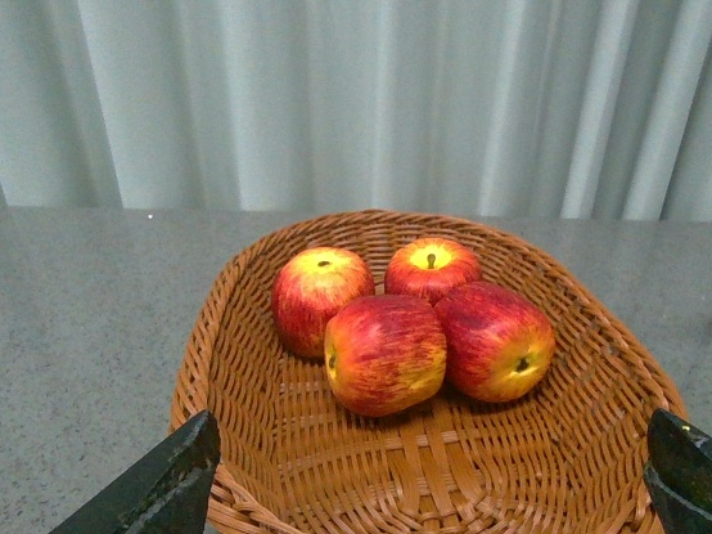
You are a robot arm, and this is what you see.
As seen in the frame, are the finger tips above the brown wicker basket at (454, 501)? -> Yes.
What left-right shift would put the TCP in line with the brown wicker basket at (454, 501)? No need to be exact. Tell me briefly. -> Probably 3cm right.
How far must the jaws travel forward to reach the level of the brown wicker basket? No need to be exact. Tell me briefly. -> Roughly 9cm ahead of the tips.
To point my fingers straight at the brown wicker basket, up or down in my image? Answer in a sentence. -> The gripper should go down.
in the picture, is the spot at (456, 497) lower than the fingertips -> Yes.
